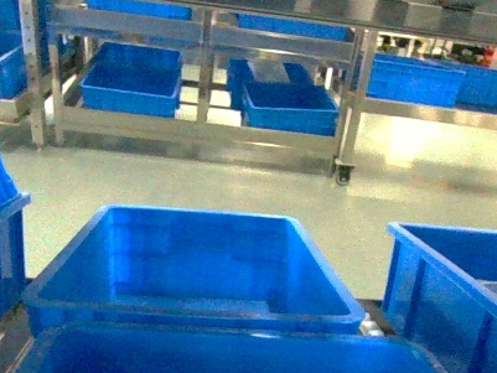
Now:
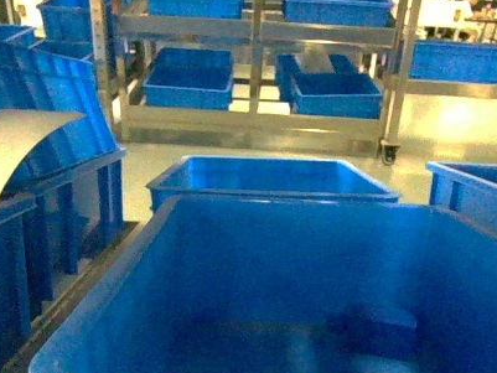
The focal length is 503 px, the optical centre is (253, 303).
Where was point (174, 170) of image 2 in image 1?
[82, 239]
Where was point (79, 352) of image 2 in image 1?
out of view
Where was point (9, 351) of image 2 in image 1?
out of view
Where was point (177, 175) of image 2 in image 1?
[86, 246]
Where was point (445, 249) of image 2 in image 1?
out of view
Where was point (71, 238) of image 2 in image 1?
out of view
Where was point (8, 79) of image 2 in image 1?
out of view
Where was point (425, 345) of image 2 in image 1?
out of view
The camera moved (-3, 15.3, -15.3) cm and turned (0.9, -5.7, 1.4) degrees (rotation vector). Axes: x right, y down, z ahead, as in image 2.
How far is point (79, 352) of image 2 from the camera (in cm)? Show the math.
Match in image 1: out of view, so can't triangulate
Depth by eye ≈ 22.5 cm
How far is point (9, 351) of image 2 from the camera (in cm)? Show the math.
Match in image 1: out of view, so can't triangulate
Depth by eye ≈ 52.8 cm
